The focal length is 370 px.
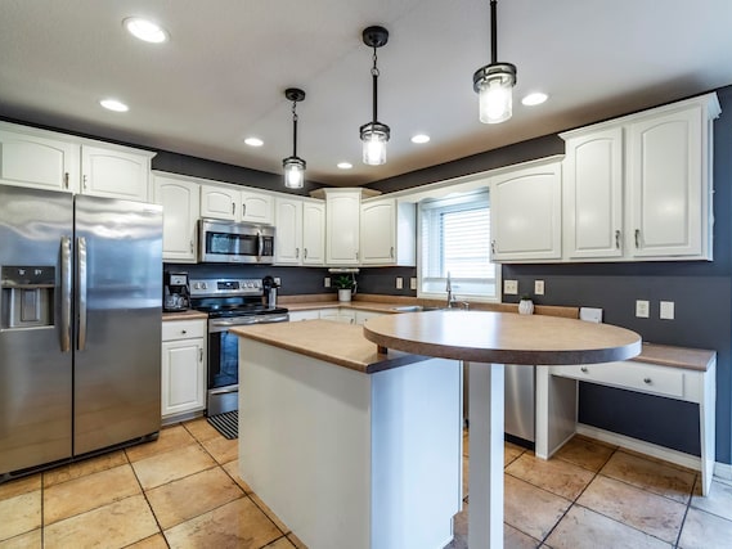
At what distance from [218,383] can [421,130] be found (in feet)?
9.20

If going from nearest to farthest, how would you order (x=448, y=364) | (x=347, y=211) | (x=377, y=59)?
(x=448, y=364) < (x=377, y=59) < (x=347, y=211)

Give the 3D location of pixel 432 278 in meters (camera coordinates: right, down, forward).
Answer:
(0.74, 0.04, 4.04)

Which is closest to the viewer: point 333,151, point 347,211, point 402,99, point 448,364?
point 448,364

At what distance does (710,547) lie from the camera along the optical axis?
1.67 metres

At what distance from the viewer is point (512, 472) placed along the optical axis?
2.35 metres

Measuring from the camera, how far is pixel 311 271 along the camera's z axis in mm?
4725

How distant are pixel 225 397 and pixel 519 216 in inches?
117

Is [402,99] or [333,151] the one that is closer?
[402,99]

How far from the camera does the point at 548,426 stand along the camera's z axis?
2.51 m

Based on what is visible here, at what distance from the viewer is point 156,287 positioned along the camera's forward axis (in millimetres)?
2846

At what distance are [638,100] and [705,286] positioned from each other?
1290 millimetres

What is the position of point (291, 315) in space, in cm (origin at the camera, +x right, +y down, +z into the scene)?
(-77, 42, 387)

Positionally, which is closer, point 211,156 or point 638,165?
point 638,165

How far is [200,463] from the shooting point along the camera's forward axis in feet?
8.27

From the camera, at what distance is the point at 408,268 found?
168 inches

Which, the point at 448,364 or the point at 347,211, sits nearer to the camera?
the point at 448,364

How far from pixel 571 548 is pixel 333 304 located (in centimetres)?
313

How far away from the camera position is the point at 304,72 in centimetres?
220

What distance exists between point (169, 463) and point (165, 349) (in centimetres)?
92

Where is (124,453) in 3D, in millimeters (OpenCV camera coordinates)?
(-1710, 1268, 2699)

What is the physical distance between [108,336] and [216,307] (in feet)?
3.59

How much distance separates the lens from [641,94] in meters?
2.35
